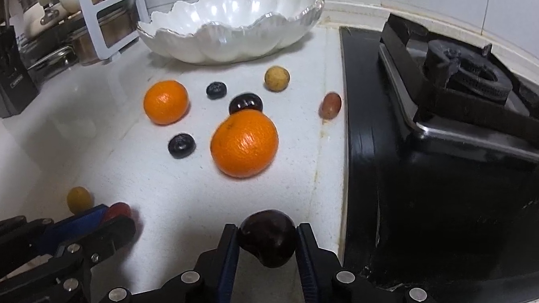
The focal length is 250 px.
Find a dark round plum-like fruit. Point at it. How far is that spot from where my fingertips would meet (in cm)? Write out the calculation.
Where the fingertips would meet: at (268, 232), depth: about 12.9 cm
Dark round plum-like fruit: at (268, 243), depth: about 10.8 cm
Ahead = object depth - fingertip depth = 10.8 - 12.9 = -2.1 cm
Right of the fingertips: about 0.0 cm
Down from the fingertips: about -0.1 cm
Total distance = sqrt(ahead^2 + right^2 + down^2) = sqrt((-2.1)^2 + 0.0^2 + (-0.1)^2) = 2.1 cm
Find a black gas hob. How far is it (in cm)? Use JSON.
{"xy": [443, 137], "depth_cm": 17.5}
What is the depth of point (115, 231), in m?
0.117
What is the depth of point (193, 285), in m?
0.074
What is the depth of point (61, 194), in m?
0.175
